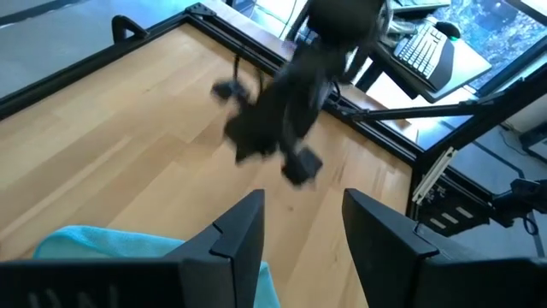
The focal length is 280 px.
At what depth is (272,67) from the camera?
28.97 inches

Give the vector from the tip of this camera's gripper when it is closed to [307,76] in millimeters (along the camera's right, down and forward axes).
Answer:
(18, -89, 135)

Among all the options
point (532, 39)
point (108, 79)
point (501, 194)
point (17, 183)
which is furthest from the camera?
point (532, 39)

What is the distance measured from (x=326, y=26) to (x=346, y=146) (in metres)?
0.432

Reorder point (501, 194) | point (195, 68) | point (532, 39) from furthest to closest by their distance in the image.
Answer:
point (532, 39) > point (501, 194) > point (195, 68)

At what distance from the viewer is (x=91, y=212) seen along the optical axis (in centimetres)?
40.6

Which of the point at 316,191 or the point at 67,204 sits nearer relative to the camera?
the point at 67,204

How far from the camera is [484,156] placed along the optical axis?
7.832 feet

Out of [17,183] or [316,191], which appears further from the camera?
[316,191]

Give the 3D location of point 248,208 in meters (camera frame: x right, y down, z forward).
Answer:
(-0.009, 0.016, 0.085)

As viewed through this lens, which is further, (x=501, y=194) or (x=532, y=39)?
(x=532, y=39)

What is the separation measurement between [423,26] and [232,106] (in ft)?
3.025

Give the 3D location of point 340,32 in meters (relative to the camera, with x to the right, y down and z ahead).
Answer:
(0.065, -0.124, 0.275)

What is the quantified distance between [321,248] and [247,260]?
0.466 meters

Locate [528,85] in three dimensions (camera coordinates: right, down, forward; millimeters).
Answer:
(456, -127, 494)

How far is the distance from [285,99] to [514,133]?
3532mm

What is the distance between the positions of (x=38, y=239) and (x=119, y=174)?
0.134m

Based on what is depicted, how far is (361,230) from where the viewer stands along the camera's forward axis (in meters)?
0.077

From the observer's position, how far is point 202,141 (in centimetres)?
54.3

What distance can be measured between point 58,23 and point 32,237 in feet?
6.130

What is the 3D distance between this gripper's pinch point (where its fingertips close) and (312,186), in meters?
0.474

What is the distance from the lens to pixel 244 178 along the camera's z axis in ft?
1.736

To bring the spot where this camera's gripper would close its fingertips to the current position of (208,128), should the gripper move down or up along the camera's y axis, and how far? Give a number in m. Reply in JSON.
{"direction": "up", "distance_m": 0.075}

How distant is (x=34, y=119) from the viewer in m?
0.451

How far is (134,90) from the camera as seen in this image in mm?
552

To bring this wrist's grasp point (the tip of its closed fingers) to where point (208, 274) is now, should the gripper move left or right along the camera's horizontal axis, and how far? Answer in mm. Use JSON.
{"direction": "left", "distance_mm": 21}

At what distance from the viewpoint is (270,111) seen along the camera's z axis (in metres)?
0.264
